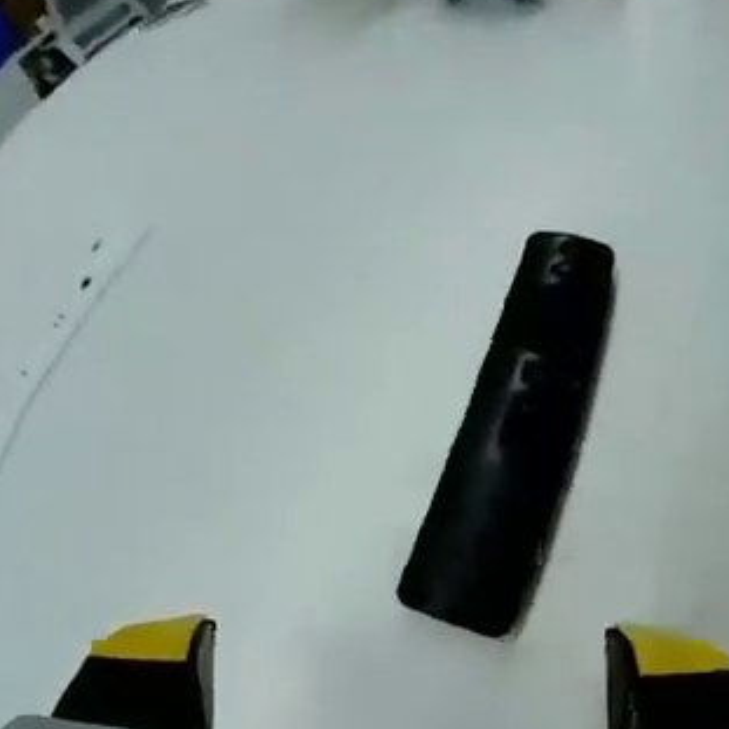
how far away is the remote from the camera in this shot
Approximately 160 millimetres

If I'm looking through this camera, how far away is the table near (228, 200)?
Approximately 267 millimetres

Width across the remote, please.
Approximately 41 millimetres

